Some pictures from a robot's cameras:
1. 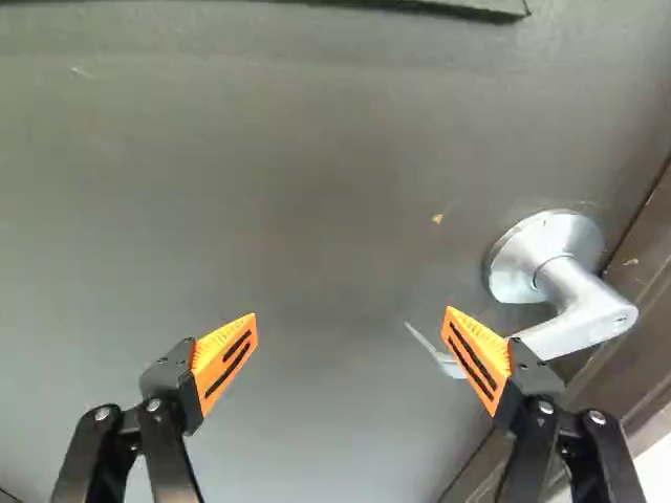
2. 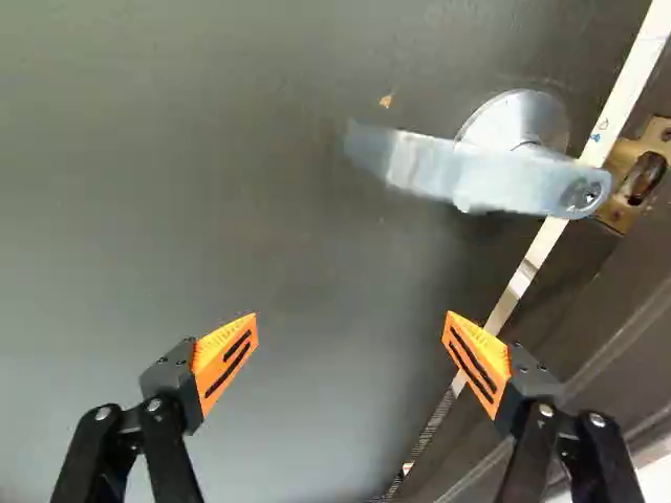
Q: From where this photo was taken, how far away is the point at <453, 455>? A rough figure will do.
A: about 339 mm
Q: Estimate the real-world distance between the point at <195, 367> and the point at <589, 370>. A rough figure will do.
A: about 258 mm
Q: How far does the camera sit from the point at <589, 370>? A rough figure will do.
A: about 177 mm
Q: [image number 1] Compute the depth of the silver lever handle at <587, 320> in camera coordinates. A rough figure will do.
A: about 144 mm
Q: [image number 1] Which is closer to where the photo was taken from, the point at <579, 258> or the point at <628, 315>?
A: the point at <628, 315>
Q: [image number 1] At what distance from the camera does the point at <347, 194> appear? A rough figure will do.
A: about 173 mm
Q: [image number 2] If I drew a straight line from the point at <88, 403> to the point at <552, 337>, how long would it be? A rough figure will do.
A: about 405 mm
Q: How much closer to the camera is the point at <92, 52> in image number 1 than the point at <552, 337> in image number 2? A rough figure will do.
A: 73 mm
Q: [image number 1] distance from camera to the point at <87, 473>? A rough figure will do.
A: about 79 mm
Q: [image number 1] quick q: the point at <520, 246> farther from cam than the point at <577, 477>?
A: yes
